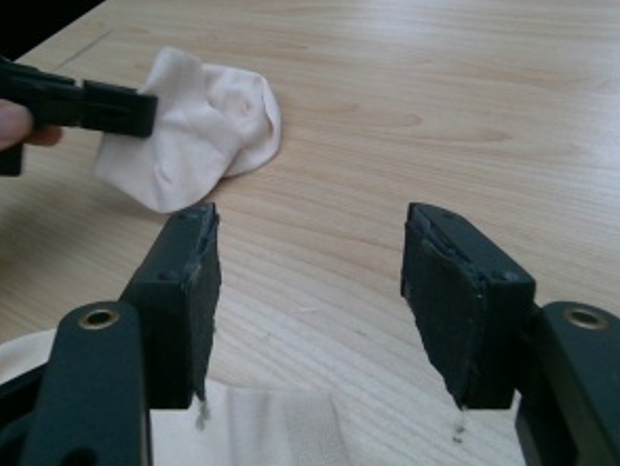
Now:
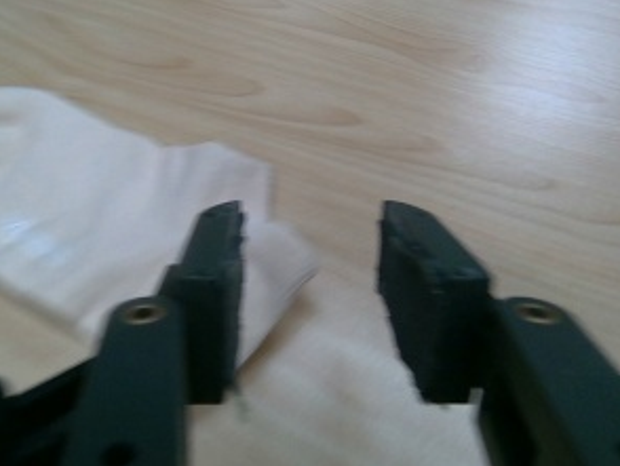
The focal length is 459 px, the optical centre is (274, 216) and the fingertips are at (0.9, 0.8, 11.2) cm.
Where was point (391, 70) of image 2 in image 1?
[530, 99]
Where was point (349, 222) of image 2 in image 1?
[514, 208]
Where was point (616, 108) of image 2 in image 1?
out of view
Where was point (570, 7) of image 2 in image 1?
out of view
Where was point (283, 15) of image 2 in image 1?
[429, 68]
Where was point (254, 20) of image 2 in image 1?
[405, 73]
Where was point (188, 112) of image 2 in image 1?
[366, 140]
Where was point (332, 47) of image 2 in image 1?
[475, 86]
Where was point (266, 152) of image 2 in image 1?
[434, 164]
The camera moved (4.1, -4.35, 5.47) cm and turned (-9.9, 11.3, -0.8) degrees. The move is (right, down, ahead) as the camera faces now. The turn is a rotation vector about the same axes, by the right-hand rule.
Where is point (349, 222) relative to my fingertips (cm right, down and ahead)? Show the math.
In image 1: (514, 208)
Lens distortion: small
With the camera's turn undone = (514, 208) rotated by (9.9, -11.3, 0.8) degrees = (412, 134)
Disparity in y = 134 − 222 = -88 px
Pixels from centre = 134 − 216 = -82 px
Depth = (focal length × move down − pixels from centre × move ahead) / disparity = (459 × (-4.35) − (-82) × 5.47) / (-88) = (-1996.65 − (-448.54)) / (-88) = -1548.11 / (-88) = 17.6 cm
Right of the camera = (x − centre x) × depth / focal length = (349 − 274) × 17.6 / 459 = 2.9 cm
Down from the camera = (y − centre y) × depth / focal length = (222 − 216) × 17.6 / 459 = 0.2 cm
From the fingertips = (right, down, depth) − fingertips = (2.9, 0.2, 17.6) − (0.9, 0.8, 11.2) = (2.0, -0.6, 6.4) cm
Between the fingers? no
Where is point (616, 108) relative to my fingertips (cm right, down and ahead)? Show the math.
In image 1: out of view, so can't triangulate
Estimated depth ≈ 19.8 cm
Right of the camera ≈ 14.9 cm
Down from the camera ≈ -4.7 cm
From the fingertips = (right, down, depth) − fingertips = (14.9, -4.7, 19.8) − (0.9, 0.8, 11.2) = (14.0, -5.5, 8.6) cm
Between the fingers? no
